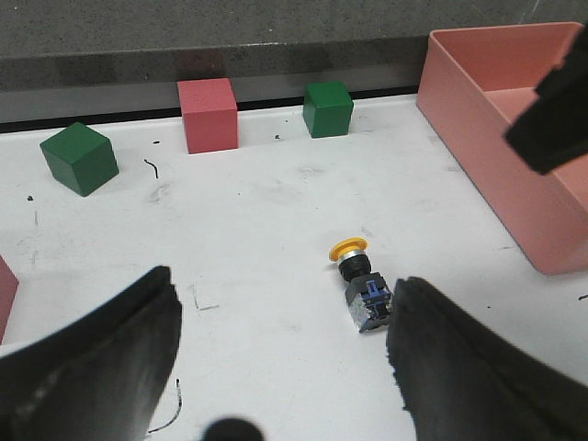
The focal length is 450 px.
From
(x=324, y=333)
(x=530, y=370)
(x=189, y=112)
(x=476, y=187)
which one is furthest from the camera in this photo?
(x=476, y=187)

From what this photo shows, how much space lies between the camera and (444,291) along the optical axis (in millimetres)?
431

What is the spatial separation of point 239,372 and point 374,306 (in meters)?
0.122

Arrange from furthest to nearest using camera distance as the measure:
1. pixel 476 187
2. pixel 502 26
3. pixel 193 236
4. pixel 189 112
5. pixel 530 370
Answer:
pixel 502 26 > pixel 476 187 > pixel 189 112 > pixel 193 236 > pixel 530 370

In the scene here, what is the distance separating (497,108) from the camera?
0.462 meters

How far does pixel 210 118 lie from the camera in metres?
0.495

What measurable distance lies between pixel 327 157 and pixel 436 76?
170 millimetres

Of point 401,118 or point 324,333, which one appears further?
point 401,118

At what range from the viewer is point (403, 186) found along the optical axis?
1.711ft

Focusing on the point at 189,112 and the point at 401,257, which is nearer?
the point at 401,257

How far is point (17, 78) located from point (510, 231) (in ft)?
1.801

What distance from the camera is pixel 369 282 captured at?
0.388m

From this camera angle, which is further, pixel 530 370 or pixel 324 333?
pixel 324 333

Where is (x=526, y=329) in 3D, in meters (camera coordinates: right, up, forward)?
(0.210, -0.117, 0.411)

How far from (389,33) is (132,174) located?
354 mm

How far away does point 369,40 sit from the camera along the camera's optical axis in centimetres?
55.7

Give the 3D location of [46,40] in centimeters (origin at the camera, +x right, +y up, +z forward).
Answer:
(-26.7, 17.1, 48.9)

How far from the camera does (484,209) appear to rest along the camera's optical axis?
506mm

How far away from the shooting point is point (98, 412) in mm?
75

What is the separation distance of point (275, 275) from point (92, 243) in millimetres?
178

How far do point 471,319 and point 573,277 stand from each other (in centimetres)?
44.0

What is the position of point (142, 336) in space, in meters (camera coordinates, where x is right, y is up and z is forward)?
(-0.030, -0.027, 0.088)

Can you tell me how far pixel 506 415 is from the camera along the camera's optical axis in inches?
2.74
